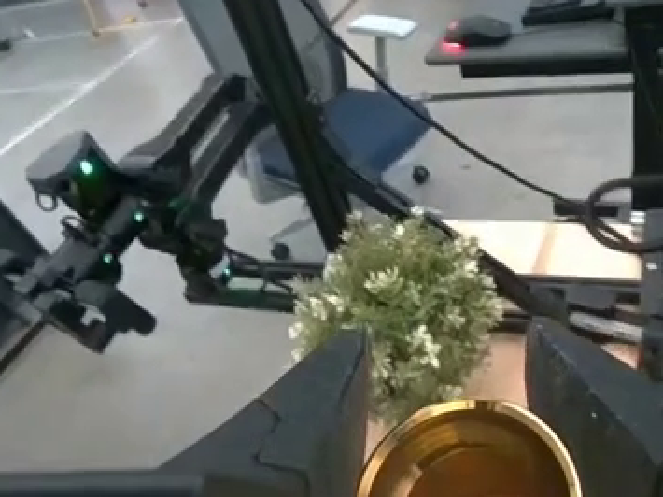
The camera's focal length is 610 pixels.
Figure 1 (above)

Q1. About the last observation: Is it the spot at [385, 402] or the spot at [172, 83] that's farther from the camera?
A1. The spot at [172, 83].

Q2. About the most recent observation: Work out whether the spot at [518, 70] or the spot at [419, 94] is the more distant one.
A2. The spot at [419, 94].

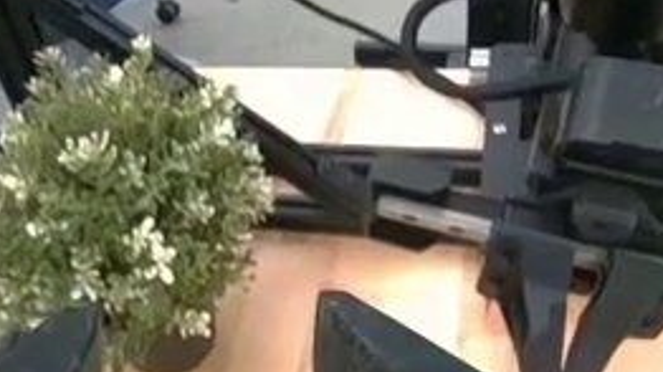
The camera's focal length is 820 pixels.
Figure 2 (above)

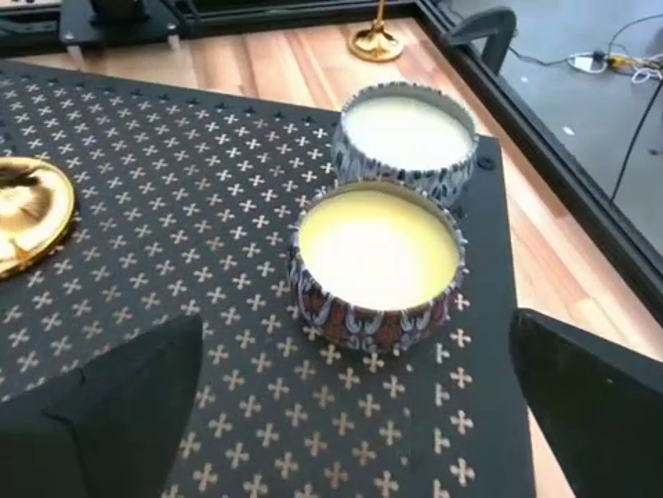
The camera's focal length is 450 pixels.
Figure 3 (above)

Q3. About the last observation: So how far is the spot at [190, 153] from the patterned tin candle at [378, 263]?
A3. 0.4 feet.

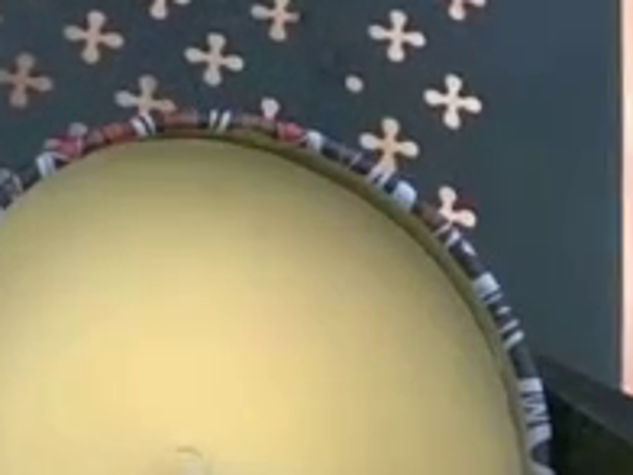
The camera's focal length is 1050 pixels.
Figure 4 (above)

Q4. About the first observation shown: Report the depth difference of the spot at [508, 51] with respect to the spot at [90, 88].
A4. -10.9 feet.

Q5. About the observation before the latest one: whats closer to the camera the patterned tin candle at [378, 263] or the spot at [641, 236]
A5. The patterned tin candle at [378, 263].

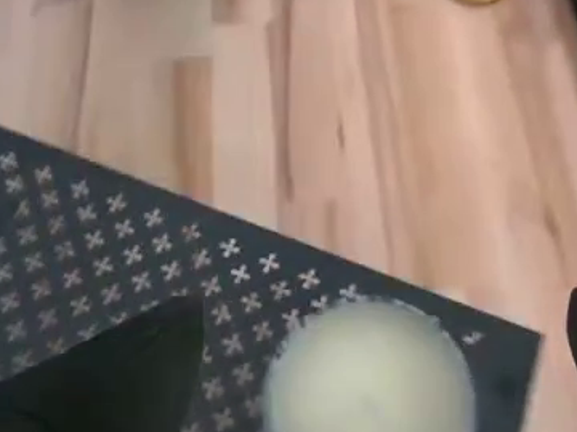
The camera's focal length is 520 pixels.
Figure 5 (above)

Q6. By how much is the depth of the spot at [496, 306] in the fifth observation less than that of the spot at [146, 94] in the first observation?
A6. 11.9 feet.

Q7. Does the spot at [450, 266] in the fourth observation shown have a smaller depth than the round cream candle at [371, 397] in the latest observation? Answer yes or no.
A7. Yes.

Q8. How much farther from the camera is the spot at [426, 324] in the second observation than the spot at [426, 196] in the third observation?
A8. 1.3 feet.

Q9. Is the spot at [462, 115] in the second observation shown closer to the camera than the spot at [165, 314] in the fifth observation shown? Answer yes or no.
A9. No.

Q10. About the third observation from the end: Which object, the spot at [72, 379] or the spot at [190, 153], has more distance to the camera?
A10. The spot at [190, 153].

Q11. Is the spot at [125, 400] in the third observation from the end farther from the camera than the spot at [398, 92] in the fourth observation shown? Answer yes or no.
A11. No.

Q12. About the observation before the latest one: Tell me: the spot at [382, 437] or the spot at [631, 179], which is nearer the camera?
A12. The spot at [382, 437].

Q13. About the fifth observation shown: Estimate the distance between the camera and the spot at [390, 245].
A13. 1.1 feet.

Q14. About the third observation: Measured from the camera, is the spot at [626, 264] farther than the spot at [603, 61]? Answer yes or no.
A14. No.

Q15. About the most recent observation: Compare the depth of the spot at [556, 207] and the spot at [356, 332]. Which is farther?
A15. The spot at [556, 207].

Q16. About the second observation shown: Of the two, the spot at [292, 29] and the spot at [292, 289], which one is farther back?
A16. The spot at [292, 29].

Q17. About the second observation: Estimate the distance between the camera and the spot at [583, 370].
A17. 1.1 feet.

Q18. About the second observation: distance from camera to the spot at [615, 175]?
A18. 1.1 feet.

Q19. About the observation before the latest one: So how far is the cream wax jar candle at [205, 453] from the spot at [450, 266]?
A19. 0.1 feet.

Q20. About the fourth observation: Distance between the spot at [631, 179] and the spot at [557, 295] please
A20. 0.6 feet.

